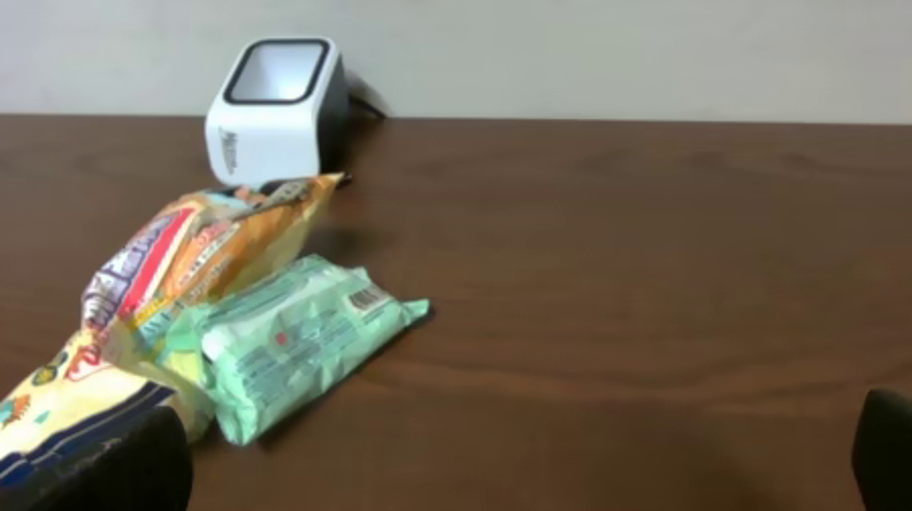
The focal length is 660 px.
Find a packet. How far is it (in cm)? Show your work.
Pixel: (286, 336)
Endpoints: (207, 383), (367, 277)
Apparent size = √((367 - 207)² + (383 - 277)²) = 192 px
Real size ≈ 9.9 cm
Depth = focal length · real size / apparent size = 660 · 9.9 / 192 = 34.0 cm
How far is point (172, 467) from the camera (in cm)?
8.8
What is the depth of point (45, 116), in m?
0.661
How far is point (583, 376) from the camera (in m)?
0.329
